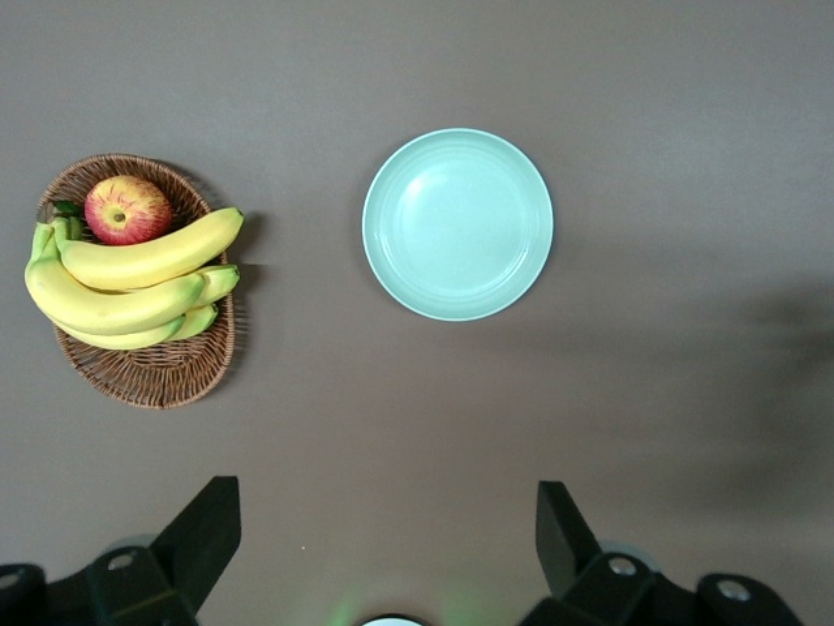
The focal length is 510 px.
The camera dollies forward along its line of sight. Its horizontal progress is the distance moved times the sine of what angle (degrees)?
14 deg
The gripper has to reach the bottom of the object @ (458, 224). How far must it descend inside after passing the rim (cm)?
2.0 centimeters
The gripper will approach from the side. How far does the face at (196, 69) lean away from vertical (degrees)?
90 deg
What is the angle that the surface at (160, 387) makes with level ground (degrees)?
33 deg
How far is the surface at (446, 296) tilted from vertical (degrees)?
70 deg
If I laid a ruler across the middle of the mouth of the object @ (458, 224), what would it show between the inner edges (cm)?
18.5 centimeters
